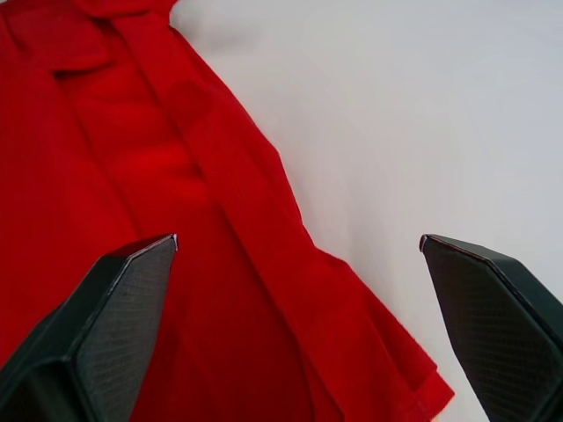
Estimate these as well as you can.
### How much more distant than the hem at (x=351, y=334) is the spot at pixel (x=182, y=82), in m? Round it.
0.08m

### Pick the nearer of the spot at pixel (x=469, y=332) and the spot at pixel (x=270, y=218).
the spot at pixel (x=469, y=332)

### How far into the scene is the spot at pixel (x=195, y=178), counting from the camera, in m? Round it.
0.15m

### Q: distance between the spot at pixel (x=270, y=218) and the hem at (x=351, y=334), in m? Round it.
0.05m

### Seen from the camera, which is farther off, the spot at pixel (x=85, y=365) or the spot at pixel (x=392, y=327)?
the spot at pixel (x=392, y=327)

